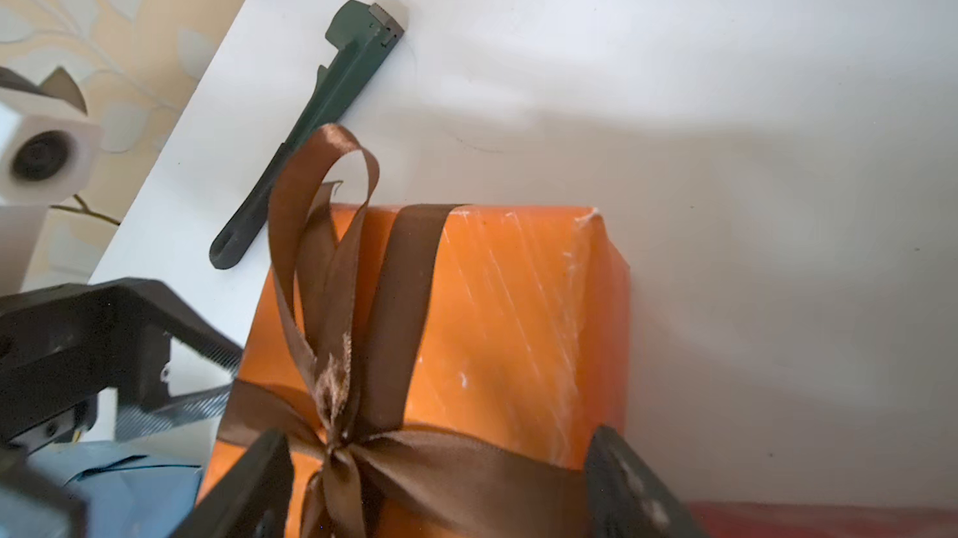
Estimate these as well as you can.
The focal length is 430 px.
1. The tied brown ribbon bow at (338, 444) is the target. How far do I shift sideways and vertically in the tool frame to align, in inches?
Move 1.2 in left and 1.3 in down.
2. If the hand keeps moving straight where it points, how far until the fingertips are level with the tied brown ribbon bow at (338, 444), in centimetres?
2.7 cm in the pointing direction.
